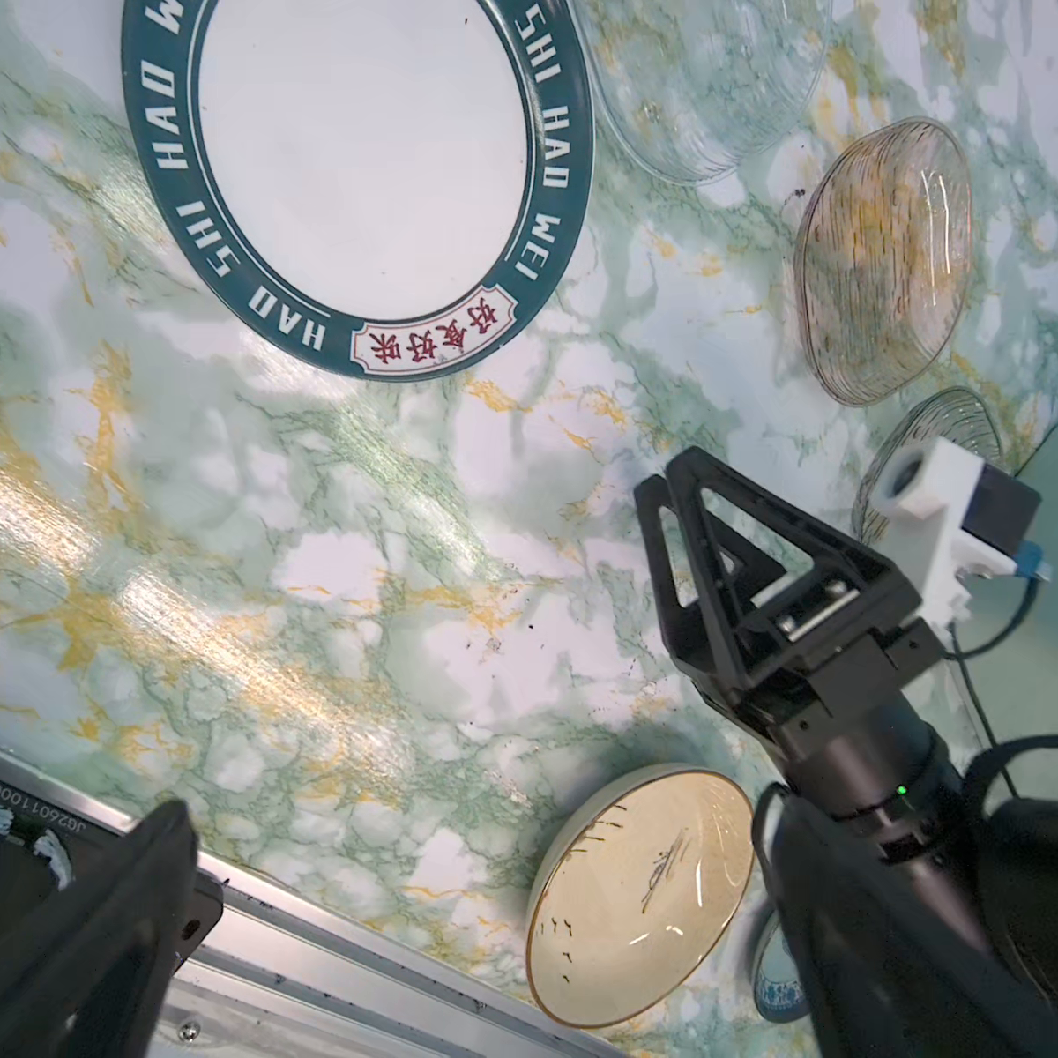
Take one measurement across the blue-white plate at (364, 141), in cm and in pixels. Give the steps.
Real size: about 18.3 cm
Edges: (151, 189), (588, 189)
Size in the image = 588 - 151 = 437 px
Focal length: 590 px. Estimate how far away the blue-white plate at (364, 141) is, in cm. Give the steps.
Distance = focal length * real size / size in the image = 590 * 18.3 / 437 = 24.7 cm
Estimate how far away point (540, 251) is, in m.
0.274
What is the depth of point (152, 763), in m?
0.267
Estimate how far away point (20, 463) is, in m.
0.222
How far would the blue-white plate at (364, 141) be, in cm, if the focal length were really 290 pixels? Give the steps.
Distance = focal length * real size / size in the image = 290 * 18.3 / 437 = 12.1 cm
